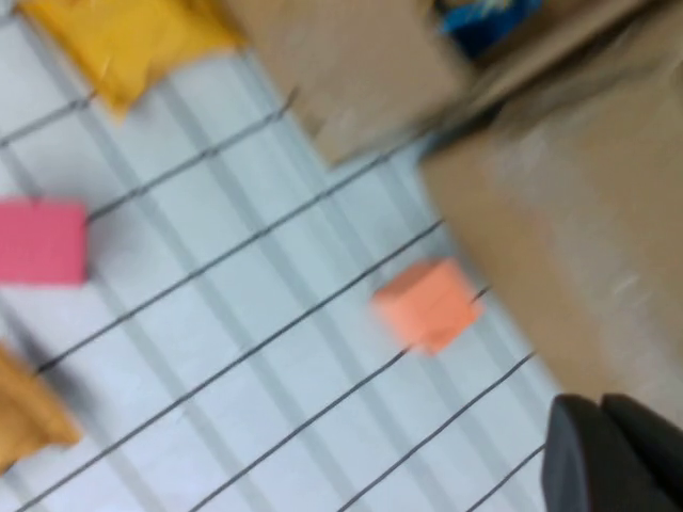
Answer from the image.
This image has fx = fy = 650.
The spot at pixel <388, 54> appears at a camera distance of 0.21 m.
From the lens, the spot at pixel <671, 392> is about 0.27 m away.
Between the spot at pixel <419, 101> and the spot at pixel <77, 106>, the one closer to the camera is the spot at pixel <419, 101>.
